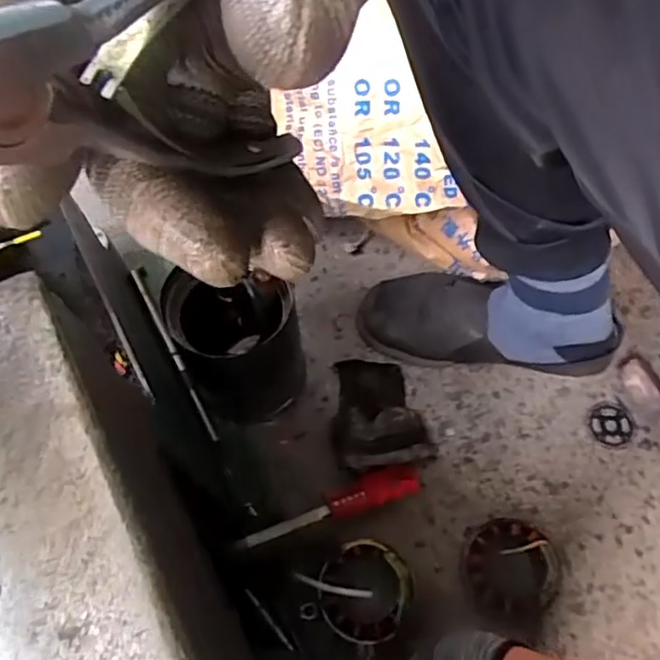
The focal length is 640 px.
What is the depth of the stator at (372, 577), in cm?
58.6
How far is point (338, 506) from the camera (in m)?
0.612
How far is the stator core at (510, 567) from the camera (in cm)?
59.6
